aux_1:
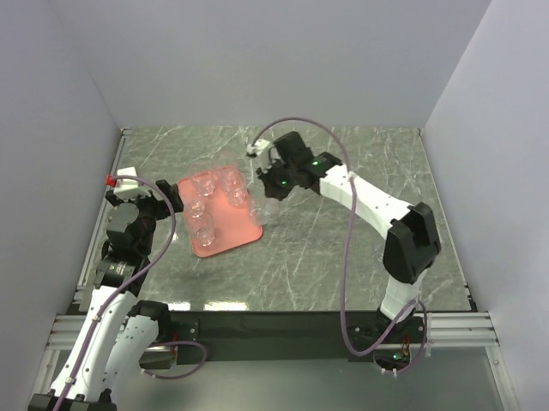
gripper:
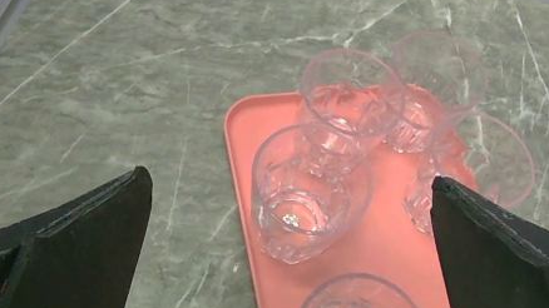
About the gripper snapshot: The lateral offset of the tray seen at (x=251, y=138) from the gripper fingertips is 0.049 m left.
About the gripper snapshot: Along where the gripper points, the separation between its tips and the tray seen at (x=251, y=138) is 0.193 m.
